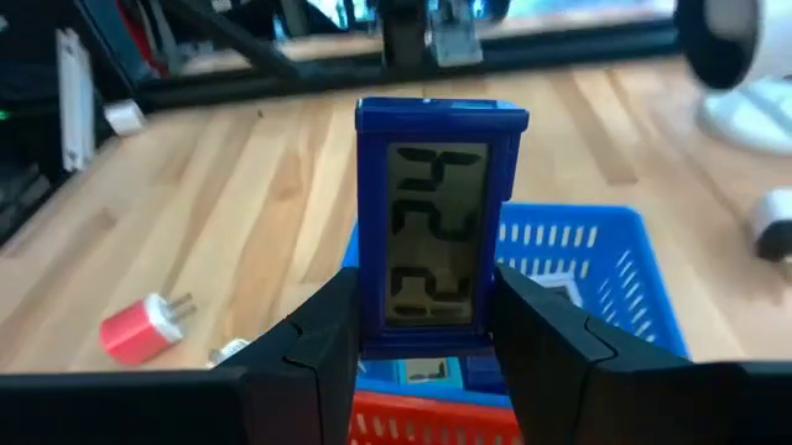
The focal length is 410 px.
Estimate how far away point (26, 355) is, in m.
0.271
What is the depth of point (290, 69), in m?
0.478
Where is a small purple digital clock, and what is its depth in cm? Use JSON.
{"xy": [438, 144], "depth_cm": 8.2}
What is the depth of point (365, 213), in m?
0.087
